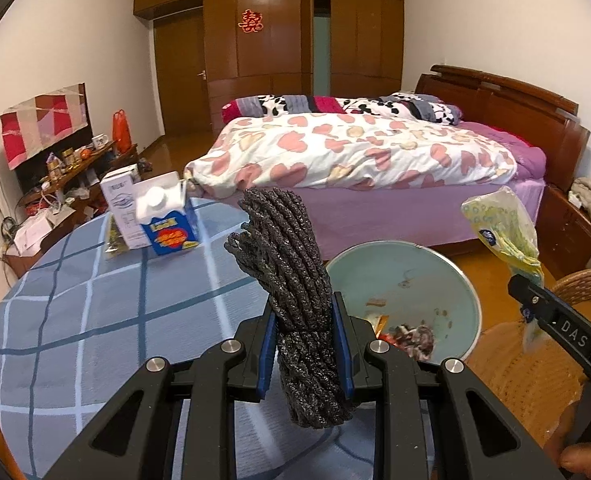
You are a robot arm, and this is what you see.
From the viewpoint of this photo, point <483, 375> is 0.319 metres away.
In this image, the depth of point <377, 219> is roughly 0.881 metres.
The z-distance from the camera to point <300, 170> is 0.754 metres.
